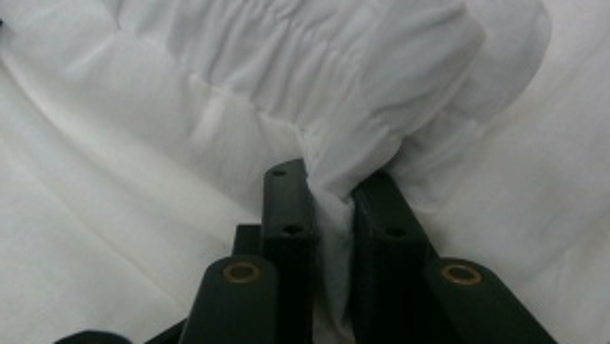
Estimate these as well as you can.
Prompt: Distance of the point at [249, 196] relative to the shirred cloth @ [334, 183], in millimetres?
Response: About 27 mm.

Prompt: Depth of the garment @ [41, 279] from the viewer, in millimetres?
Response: The camera is 94 mm from the garment @ [41, 279].

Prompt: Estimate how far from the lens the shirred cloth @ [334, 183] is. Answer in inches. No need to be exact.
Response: Looks like 4 in.

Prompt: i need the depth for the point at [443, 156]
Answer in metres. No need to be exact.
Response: About 0.10 m from the camera.

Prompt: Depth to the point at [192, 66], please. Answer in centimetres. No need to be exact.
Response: The point at [192, 66] sits about 12 cm away.

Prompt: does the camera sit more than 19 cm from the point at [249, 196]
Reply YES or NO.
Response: NO

